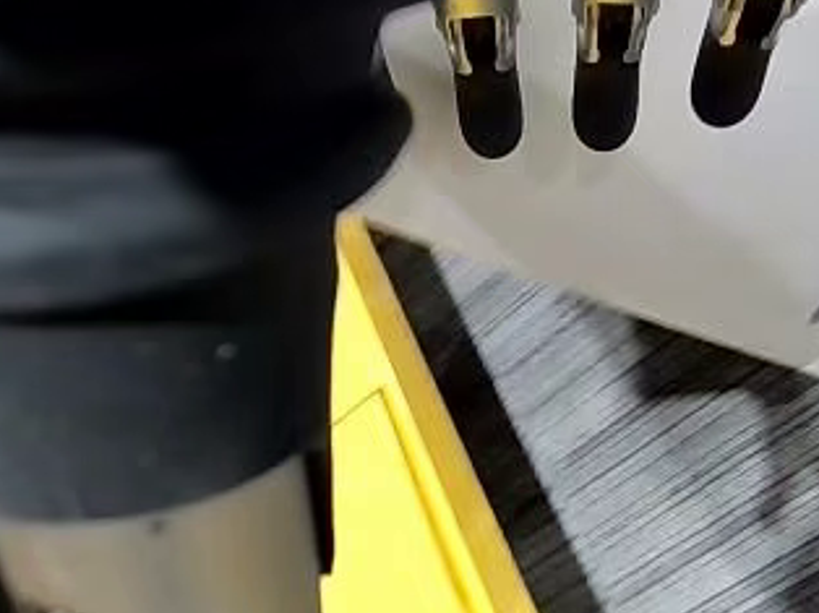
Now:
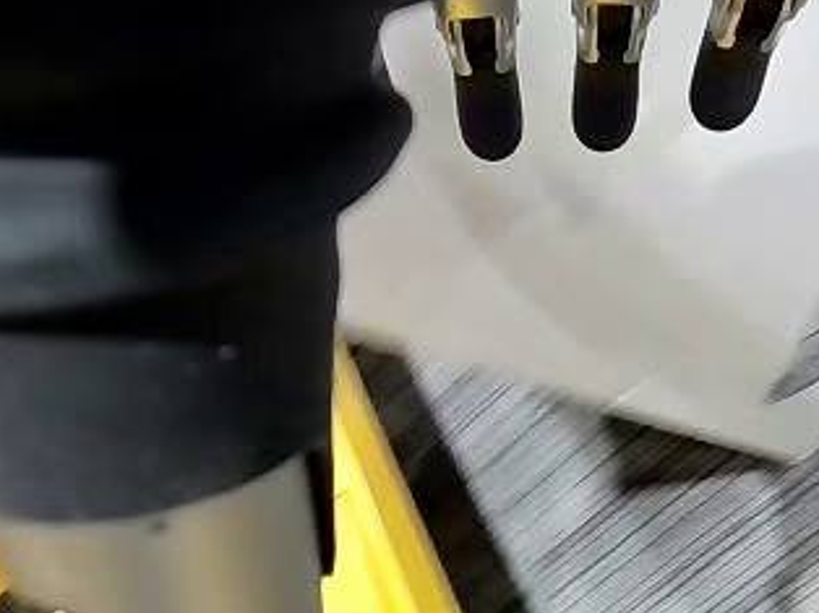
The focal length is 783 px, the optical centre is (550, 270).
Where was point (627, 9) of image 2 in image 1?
on the gripper
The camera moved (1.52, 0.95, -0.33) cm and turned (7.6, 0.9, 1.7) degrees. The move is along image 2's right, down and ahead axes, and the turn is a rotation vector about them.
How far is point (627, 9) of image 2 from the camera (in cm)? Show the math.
Same point in image 1: it moves with the camera, so can't triangulate
Depth by eye ≈ 13.4 cm
